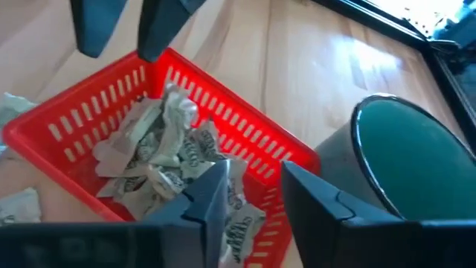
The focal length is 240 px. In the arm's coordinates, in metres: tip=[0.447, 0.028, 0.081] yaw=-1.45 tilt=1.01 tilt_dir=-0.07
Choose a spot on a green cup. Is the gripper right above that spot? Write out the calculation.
Green cup: at (397, 161)
Going straight down, the gripper lands at: (214, 225)
Offset right in the picture ≈ 0.138 m
Offset up in the picture ≈ 0.048 m
Picture right, in the arm's axes = (cos(yaw), sin(yaw)) = (cos(-1.45), sin(-1.45)) = (0.121, -0.993)
Picture up, in the arm's axes = (-sin(yaw), cos(yaw)) = (0.993, 0.121)
Move = offset right * picture right + offset up * picture up = 0.138 * (0.121, -0.993) + 0.048 * (0.993, 0.121) = (0.064, -0.131) m
Target = tip + move = (0.447, 0.028) + (0.064, -0.131) = (0.511, -0.103) m
Length of the move = sqrt(0.064^2 + (-0.131)^2) = 0.146 m
Lined up (within 0.02 m)? 0.146 >= 0.02, so no
